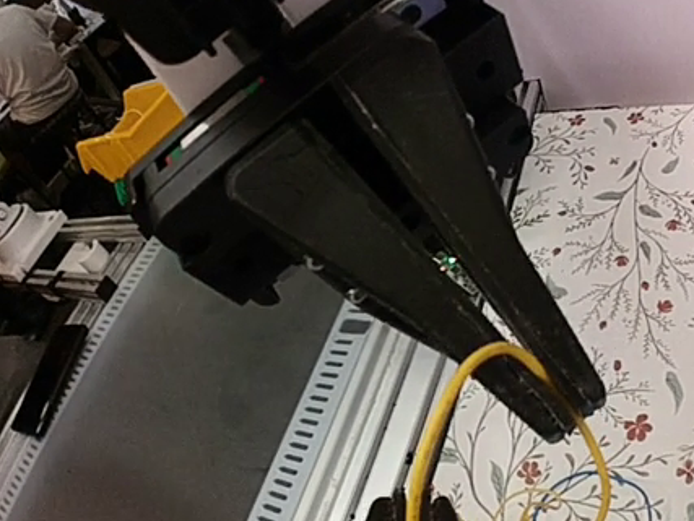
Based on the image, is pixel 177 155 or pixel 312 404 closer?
pixel 177 155

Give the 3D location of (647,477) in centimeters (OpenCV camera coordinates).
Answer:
(18.3, 13.9, 29.2)

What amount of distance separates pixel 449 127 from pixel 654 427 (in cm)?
30.9

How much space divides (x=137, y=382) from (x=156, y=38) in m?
0.56

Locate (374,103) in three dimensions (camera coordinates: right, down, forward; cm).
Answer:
(0.5, -2.9, 10.1)

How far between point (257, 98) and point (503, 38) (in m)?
0.07

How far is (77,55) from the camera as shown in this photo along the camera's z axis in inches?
117.56

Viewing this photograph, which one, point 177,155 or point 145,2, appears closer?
point 145,2

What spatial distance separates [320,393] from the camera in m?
0.45

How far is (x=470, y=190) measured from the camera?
95 millimetres

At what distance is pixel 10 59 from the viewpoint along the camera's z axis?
2171 millimetres

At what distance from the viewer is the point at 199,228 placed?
12.0 centimetres

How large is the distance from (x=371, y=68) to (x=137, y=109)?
0.75 metres

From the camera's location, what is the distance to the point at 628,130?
1.610ft

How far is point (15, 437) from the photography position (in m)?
0.61

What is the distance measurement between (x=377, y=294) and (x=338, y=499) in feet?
1.08

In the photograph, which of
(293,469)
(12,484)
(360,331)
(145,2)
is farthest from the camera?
(12,484)

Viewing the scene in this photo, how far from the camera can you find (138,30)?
77 mm

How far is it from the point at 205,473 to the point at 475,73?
0.42m

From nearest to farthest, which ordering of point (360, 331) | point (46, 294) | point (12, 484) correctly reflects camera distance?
point (360, 331) < point (12, 484) < point (46, 294)

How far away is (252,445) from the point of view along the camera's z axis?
0.45 metres

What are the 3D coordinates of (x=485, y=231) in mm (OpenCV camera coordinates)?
(24, -5, 94)

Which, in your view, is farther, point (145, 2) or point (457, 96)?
point (457, 96)
